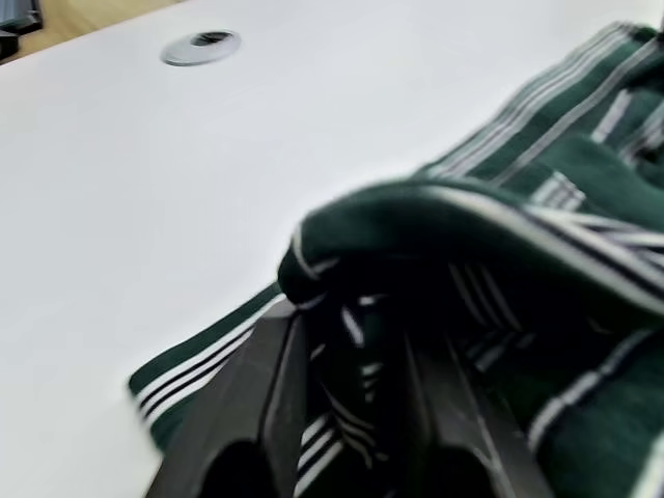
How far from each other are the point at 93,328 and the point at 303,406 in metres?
0.091

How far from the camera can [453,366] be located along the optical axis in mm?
63

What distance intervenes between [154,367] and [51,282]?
70mm

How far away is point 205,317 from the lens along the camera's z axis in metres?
0.112

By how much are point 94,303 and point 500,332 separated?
14.2 cm

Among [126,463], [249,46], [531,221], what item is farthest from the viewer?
[249,46]

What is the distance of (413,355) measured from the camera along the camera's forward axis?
66mm

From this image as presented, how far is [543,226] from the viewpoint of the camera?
0.201 feet

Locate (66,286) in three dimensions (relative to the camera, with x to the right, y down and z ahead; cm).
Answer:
(-11.1, 0.6, 12.8)

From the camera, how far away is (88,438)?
93mm

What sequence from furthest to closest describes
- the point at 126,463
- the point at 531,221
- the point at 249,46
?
the point at 249,46 → the point at 126,463 → the point at 531,221

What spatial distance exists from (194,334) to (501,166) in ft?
0.452

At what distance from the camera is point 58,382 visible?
0.344ft

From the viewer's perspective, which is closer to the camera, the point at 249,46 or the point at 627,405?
the point at 627,405

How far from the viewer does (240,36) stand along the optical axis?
0.251 m

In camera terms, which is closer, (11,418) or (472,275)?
(472,275)

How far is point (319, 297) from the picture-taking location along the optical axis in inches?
3.04

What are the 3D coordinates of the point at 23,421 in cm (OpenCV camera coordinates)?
(-10.0, 4.8, 9.8)

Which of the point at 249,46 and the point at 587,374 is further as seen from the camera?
the point at 249,46

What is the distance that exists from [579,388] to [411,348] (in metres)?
0.041

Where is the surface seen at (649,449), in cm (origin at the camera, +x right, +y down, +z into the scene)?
(6.6, 3.8, 6.4)

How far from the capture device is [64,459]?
9.1 cm
